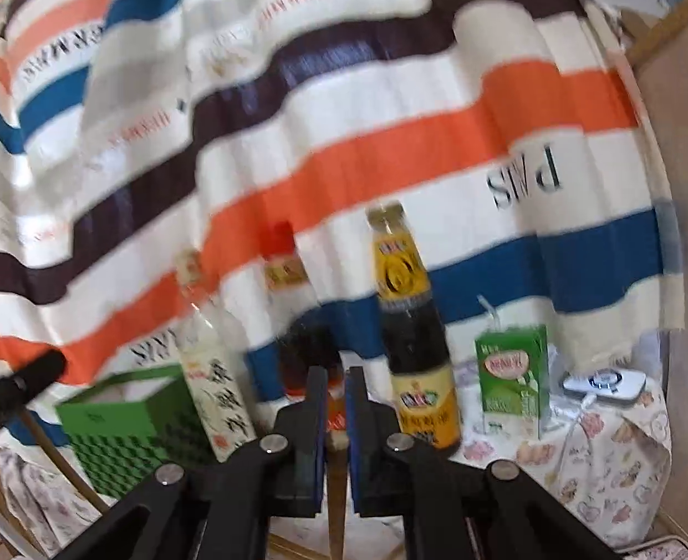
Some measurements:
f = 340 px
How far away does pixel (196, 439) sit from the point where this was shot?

32.1 centimetres.

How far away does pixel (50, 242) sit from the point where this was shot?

36.9 centimetres.

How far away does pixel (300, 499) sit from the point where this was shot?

6.5 centimetres.

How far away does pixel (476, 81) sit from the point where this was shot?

26.4 centimetres.

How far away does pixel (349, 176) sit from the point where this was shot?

29.8 centimetres.

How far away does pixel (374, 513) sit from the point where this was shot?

6.6 centimetres.

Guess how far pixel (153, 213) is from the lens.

35.7 centimetres.

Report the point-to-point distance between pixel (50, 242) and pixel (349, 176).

45.5 centimetres.

